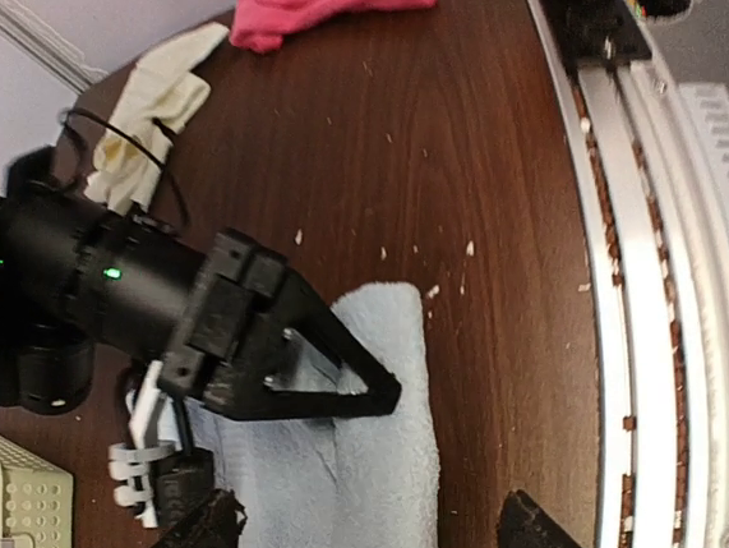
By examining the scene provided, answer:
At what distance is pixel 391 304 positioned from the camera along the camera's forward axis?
225 mm

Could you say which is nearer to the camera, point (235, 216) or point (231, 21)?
point (235, 216)

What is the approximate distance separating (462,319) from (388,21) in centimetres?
28.2

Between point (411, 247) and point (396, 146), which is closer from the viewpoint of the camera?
point (411, 247)

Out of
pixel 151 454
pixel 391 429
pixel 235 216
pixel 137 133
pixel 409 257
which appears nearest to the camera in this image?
pixel 151 454

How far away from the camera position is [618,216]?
215 mm

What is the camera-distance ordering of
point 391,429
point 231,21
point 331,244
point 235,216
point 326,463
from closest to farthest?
point 391,429 < point 326,463 < point 331,244 < point 235,216 < point 231,21

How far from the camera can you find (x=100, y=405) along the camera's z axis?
31.4 centimetres

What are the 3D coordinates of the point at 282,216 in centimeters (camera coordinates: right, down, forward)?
(-5.9, -4.1, 30.4)

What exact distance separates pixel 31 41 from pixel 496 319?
83.5cm

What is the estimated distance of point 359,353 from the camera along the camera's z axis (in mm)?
185

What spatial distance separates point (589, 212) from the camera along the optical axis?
223 mm

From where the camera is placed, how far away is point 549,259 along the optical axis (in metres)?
0.223

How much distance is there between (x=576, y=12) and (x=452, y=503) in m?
0.351

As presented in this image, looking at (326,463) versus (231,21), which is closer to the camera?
(326,463)

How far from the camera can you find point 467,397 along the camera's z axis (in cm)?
21.4

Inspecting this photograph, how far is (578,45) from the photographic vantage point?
0.255 metres

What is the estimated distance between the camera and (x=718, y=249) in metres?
0.183

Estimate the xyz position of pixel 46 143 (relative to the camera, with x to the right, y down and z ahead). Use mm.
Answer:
(-544, -231, 577)

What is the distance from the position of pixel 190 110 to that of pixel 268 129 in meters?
0.126

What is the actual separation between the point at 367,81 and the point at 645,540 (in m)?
0.361

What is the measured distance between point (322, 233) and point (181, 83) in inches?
10.85

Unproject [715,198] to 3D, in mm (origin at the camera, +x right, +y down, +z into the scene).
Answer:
(205, -47, 191)
